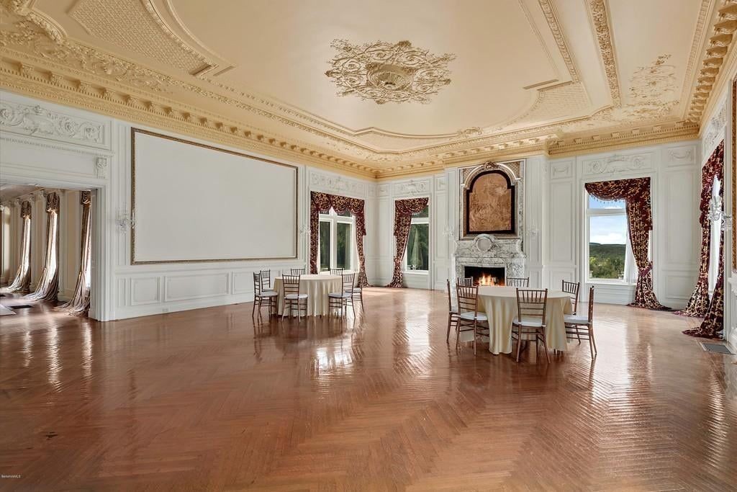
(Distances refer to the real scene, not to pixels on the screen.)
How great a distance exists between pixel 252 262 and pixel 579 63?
285 inches

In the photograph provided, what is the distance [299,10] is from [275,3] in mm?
274

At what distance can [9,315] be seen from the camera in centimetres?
735

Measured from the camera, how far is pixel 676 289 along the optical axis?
8.17 metres

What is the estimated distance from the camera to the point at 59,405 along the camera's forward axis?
3.16m

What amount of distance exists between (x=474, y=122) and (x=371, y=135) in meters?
2.34

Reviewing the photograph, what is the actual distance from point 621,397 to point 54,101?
26.9 ft

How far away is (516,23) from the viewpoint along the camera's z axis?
464cm

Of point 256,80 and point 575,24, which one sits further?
point 256,80

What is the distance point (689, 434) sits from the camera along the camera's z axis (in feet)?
8.93

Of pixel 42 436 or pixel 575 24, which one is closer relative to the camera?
pixel 42 436

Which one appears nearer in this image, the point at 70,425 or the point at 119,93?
the point at 70,425

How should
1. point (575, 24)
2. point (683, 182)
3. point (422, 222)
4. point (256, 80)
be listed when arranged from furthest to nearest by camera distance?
point (422, 222), point (683, 182), point (256, 80), point (575, 24)

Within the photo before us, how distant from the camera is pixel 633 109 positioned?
24.7 feet

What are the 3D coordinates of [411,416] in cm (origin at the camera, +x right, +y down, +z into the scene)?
(32, 129, 301)

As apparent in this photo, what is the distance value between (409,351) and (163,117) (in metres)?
6.17

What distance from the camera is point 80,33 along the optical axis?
486 cm

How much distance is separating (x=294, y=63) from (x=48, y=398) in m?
4.76

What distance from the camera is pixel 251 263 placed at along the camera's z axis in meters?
9.04

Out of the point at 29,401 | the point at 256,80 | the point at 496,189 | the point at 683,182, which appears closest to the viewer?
the point at 29,401

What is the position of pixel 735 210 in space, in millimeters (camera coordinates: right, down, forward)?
(4591, -441, 4957)

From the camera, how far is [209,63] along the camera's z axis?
5586mm

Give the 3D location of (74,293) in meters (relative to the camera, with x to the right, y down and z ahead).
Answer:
(-6.13, 0.99, 8.27)
